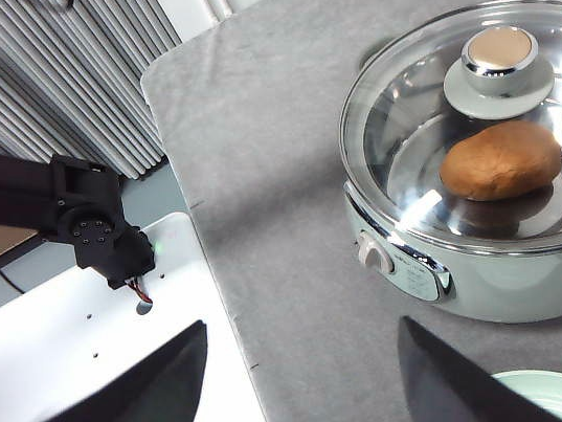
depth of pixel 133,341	0.509 m
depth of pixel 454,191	0.397 m
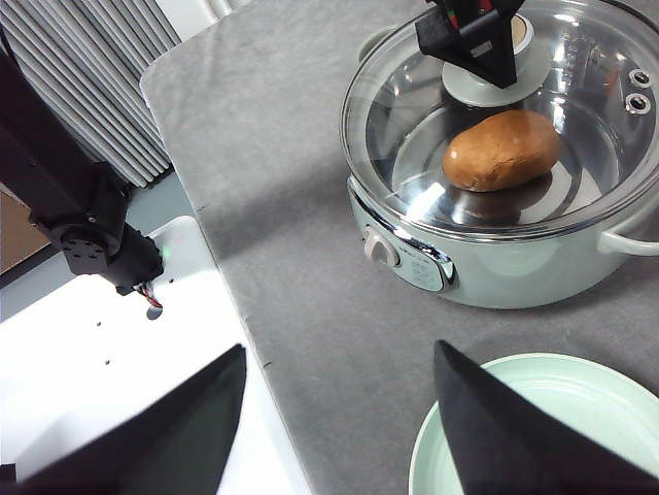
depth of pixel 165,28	1.400 m
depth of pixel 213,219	0.553 m
